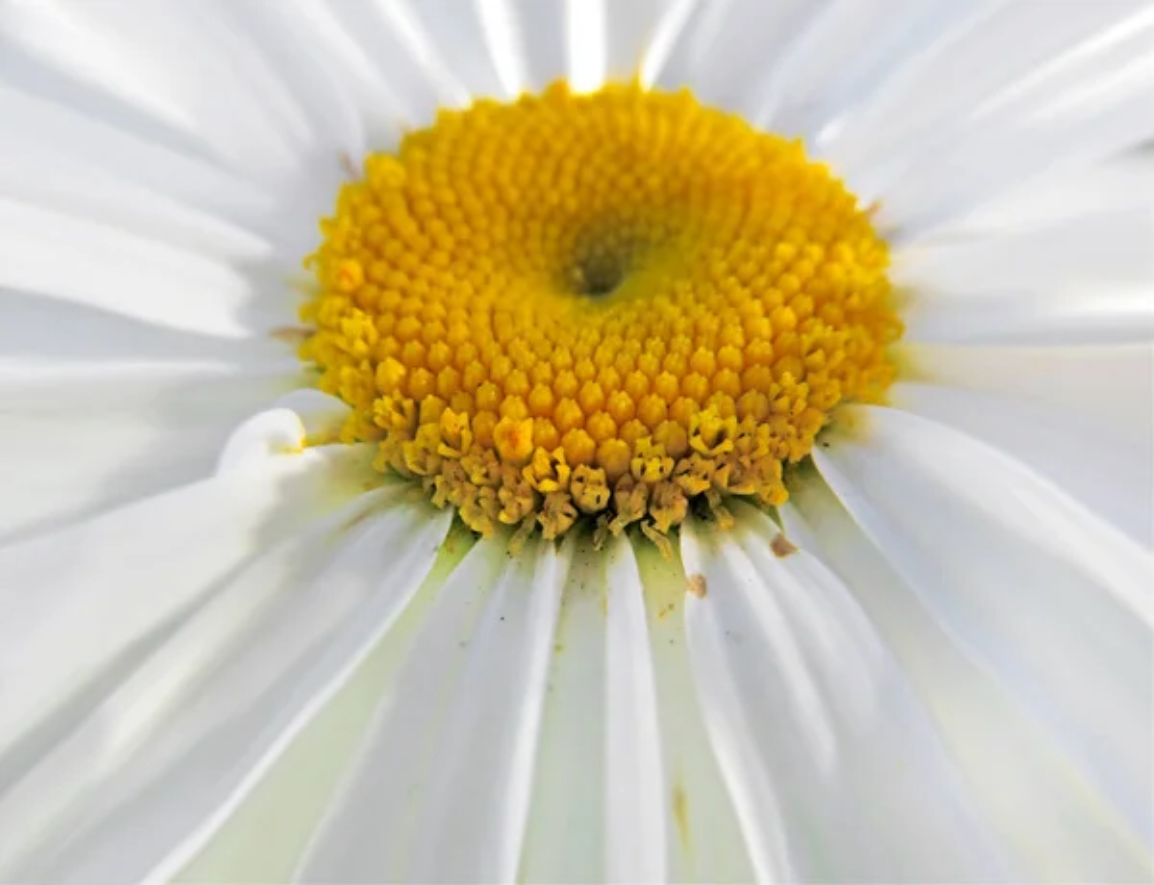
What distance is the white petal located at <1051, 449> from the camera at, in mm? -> 75
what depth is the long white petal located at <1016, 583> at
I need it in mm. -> 73
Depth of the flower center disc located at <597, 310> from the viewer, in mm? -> 87
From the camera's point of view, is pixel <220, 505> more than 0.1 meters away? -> nope
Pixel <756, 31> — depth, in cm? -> 9.7
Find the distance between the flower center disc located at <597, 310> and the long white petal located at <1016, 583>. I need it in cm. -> 2.3
